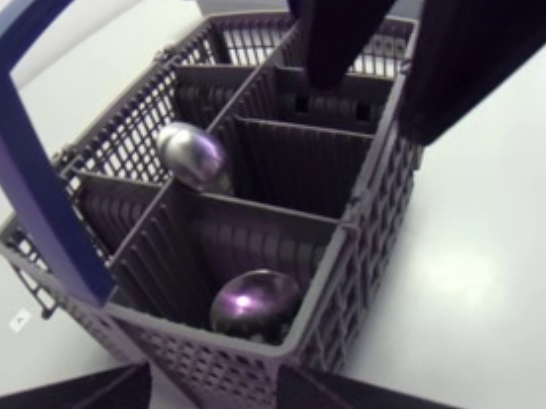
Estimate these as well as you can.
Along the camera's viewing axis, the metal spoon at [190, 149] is 18 centimetres out.
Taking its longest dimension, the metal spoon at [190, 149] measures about 3 centimetres.
